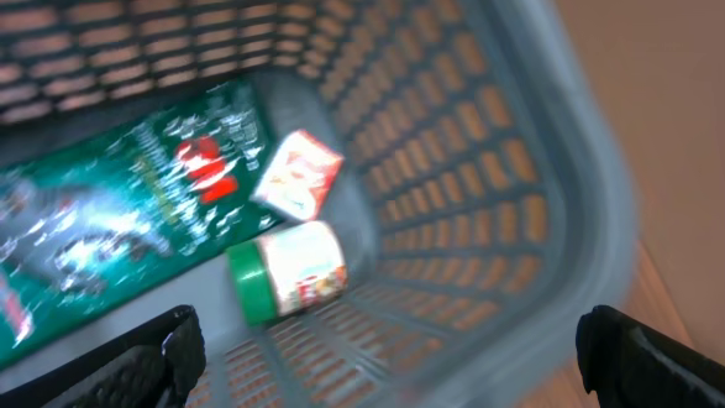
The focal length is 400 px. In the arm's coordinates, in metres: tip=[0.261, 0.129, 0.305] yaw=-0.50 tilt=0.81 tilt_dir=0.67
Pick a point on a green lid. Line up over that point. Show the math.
Green lid: at (248, 270)
Spot straight below the gripper: (277, 305)
Error right in the picture ≈ -0.024 m
Error up in the picture ≈ 0.026 m
Picture right, in the arm's axes = (cos(yaw), sin(yaw)) = (cos(-0.50), sin(-0.50)) = (0.878, -0.479)
Picture up, in the arm's axes = (-sin(yaw), cos(yaw)) = (0.479, 0.878)
Move = error right · picture right + error up · picture up = -0.024 · (0.878, -0.479) + 0.026 · (0.479, 0.878) = (-0.009, 0.034) m
Target = tip + move = (0.261, 0.129) + (-0.009, 0.034) = (0.252, 0.163) m
Length of the move = √((-0.009)² + 0.034²) = 0.035 m
Lined up before the move (within 0.02 m)? 0.035 ≥ 0.02, so no
